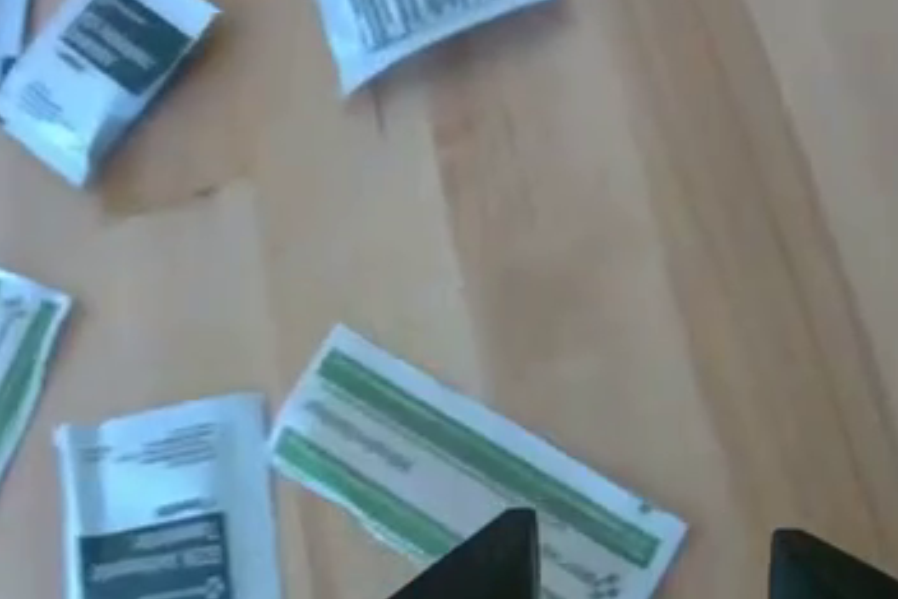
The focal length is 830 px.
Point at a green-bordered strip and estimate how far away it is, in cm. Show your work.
Pixel: (440, 432)
Opposite edges: (321, 362), (651, 557)
Size in pixels = √((651 − 321)² + (557 − 362)²) = 383 px
True size ≈ 8.3 cm
Distance = focal length × true size ÷ size in pixels = 830 × 8.3 ÷ 383 = 18.0 cm
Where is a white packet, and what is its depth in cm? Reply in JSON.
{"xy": [167, 477], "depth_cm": 18.5}
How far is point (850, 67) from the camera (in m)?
0.169
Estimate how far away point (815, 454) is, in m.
0.158
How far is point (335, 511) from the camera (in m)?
0.176
